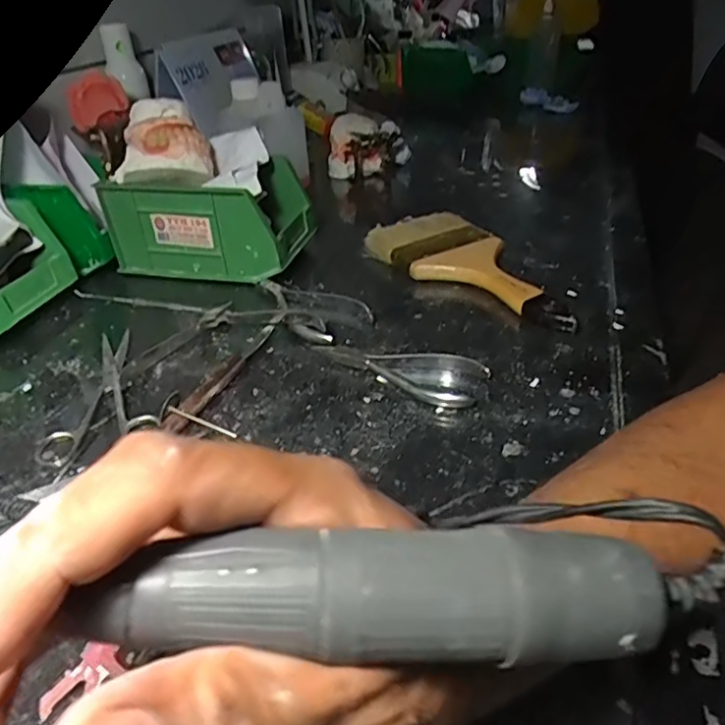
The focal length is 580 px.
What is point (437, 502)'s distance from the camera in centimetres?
30.2

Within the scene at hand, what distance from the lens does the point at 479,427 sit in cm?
35.0

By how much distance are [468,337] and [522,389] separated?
0.069m

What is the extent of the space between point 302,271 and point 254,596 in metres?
0.520

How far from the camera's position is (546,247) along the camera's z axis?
1.849ft

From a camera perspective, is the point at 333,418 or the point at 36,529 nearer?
the point at 36,529

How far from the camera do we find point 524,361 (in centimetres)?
40.5

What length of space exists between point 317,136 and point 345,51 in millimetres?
383

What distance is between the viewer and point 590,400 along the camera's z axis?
365mm

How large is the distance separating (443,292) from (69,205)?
0.337 metres

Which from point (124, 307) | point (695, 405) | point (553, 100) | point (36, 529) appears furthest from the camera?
point (553, 100)

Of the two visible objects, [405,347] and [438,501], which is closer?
[438,501]

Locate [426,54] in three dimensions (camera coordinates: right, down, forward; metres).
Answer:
(0.141, -0.674, 1.271)

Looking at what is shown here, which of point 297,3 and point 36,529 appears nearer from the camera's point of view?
point 36,529

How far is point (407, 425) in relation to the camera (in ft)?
1.162

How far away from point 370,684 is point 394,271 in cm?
44.5

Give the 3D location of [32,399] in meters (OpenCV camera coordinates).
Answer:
(-0.225, 0.025, 0.397)

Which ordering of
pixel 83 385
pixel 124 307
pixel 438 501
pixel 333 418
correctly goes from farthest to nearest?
pixel 124 307 > pixel 83 385 > pixel 333 418 > pixel 438 501

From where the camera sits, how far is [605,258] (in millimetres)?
530

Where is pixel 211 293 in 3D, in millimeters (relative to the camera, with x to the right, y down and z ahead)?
(-139, -64, 536)

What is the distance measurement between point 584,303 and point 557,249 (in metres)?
0.115

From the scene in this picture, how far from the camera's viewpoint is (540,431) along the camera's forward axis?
0.344 meters

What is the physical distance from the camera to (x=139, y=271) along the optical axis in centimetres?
55.0
